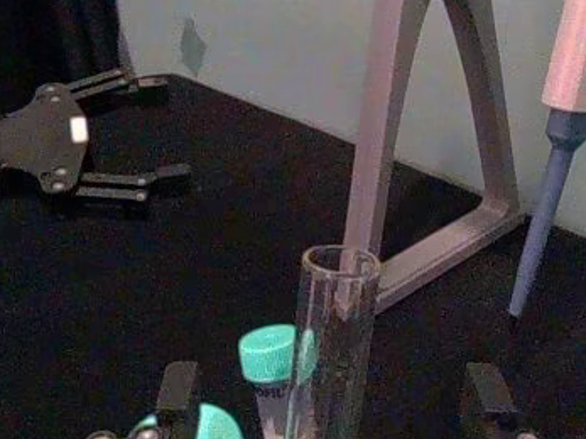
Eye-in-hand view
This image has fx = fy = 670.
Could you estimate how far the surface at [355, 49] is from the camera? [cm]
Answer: 59.3
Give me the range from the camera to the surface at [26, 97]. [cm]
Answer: 96.7
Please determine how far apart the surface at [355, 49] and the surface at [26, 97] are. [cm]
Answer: 58.4
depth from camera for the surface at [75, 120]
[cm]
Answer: 37.4
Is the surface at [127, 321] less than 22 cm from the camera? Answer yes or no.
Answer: No.
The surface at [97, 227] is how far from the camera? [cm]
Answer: 54.3
